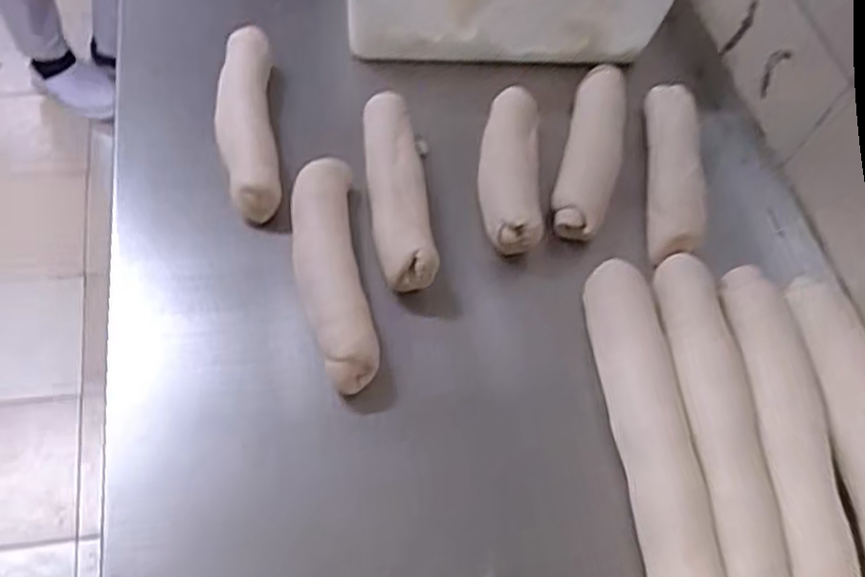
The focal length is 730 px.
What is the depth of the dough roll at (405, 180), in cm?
63.7
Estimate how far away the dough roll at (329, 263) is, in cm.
59.4
